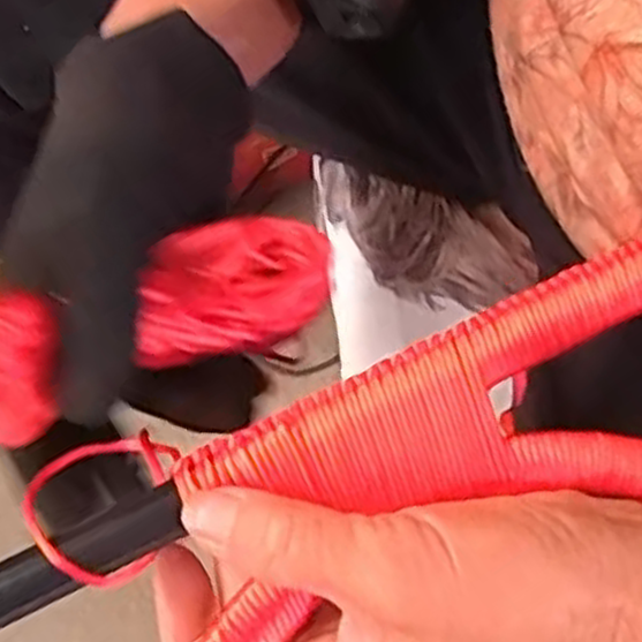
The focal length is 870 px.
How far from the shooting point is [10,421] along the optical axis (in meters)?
0.257

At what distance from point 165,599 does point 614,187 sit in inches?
7.60

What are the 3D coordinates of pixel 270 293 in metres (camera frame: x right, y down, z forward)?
(-0.017, -0.009, 0.285)

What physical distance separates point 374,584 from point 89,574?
80mm

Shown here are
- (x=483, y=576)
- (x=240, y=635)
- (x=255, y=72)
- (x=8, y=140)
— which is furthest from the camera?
(x=8, y=140)

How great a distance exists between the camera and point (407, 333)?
17.31 inches

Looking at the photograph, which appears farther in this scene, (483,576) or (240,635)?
(240,635)

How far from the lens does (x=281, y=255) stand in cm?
29.6

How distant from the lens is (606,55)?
0.262 metres

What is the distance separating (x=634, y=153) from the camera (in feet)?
0.873

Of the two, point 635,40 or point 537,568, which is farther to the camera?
point 635,40

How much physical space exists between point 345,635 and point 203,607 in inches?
1.83

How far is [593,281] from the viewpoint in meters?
0.283

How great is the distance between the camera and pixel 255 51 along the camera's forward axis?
1.055ft

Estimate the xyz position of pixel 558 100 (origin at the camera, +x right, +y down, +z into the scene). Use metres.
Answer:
(0.081, -0.075, 0.294)

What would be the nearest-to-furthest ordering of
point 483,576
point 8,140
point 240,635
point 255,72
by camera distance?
1. point 483,576
2. point 240,635
3. point 255,72
4. point 8,140

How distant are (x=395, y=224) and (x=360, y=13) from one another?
177mm

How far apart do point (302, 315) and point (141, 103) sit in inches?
3.41

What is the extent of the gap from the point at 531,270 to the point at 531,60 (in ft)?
0.528

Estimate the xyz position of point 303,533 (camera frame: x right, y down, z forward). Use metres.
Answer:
(-0.005, 0.054, 0.229)

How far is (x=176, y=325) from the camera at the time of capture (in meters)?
0.280

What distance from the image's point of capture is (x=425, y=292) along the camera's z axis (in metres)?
0.441

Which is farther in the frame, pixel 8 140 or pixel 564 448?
pixel 8 140
